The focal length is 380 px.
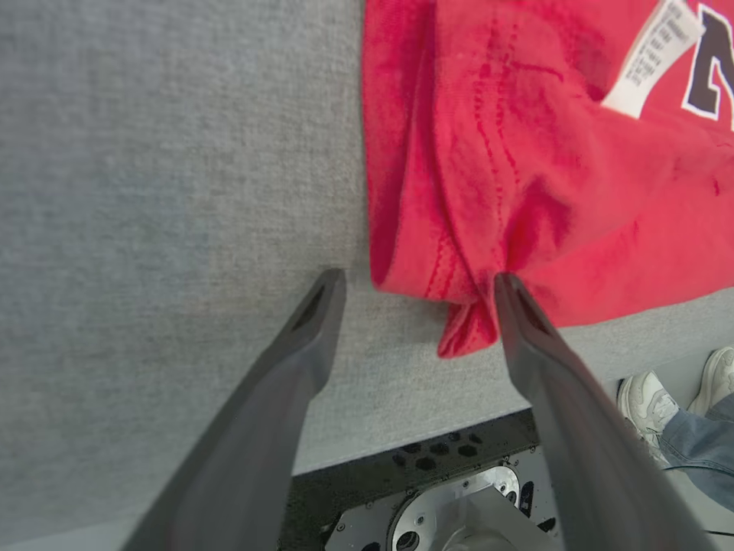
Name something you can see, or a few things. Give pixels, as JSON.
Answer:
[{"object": "black perforated base plate", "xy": [443, 451]}]

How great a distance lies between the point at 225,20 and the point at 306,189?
39 millimetres

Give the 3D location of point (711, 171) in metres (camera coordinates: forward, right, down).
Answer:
(0.150, 0.157, -0.048)

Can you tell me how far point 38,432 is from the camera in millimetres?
92

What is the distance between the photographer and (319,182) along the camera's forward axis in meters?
0.096

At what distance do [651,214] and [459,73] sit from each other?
0.116 metres

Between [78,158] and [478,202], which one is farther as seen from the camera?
[478,202]

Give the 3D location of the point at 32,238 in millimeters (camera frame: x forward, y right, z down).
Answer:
(78, -67, -7)

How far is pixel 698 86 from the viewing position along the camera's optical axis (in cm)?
14.0

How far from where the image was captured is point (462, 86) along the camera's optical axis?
9.1 centimetres

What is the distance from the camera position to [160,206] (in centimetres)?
8.5

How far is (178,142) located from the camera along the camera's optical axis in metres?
0.082

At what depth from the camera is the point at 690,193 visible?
0.154 metres

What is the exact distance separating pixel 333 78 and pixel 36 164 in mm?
64

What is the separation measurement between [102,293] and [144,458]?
0.049m

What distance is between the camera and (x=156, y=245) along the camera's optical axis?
87 mm

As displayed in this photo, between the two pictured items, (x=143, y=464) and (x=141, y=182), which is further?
(x=143, y=464)
